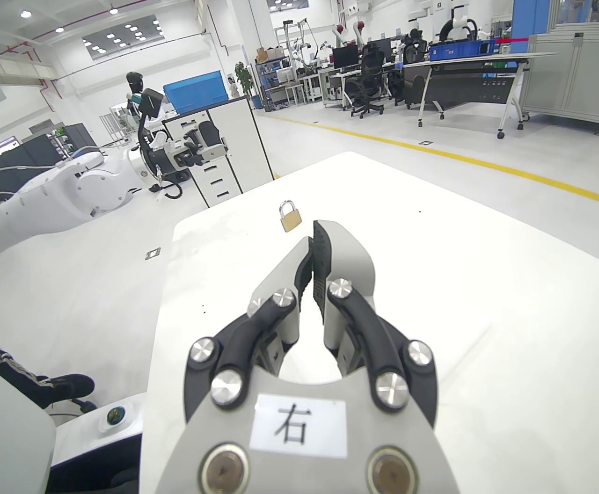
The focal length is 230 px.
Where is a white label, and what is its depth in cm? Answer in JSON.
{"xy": [288, 424], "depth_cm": 4.8}
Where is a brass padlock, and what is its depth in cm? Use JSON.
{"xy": [290, 220], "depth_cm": 46.2}
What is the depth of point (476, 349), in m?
0.207
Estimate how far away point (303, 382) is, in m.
0.230
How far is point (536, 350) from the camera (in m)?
0.189
